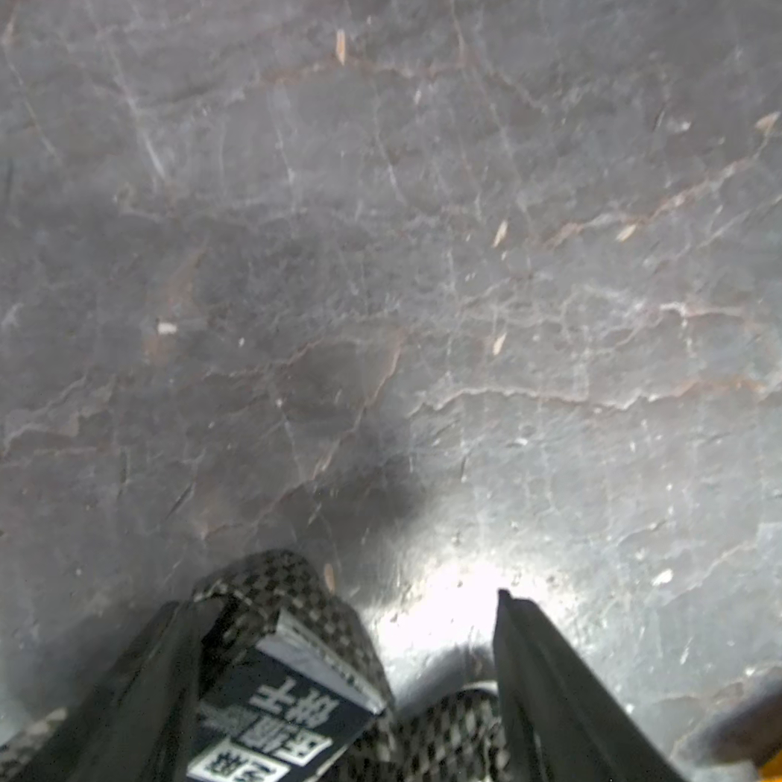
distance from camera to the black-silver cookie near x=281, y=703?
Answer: Close to 3.8 inches.
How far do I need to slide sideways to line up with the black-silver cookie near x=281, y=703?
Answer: About 0.4 inches left.
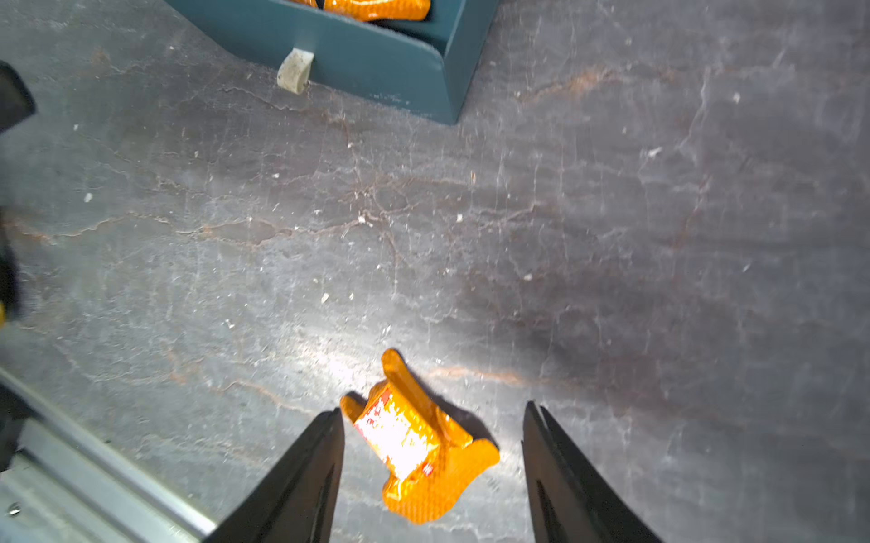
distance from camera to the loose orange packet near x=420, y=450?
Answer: Close to 6.7 inches.
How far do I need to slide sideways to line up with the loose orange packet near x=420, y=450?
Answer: About 0.2 inches left.
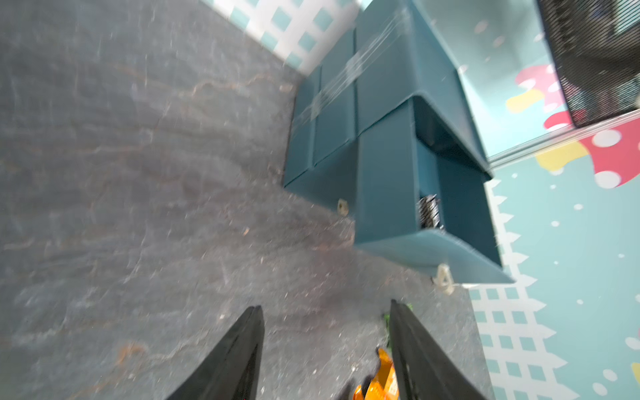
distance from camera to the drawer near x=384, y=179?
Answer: Close to 7.2 inches.
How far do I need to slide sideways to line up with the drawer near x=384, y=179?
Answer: About 2.0 inches right.
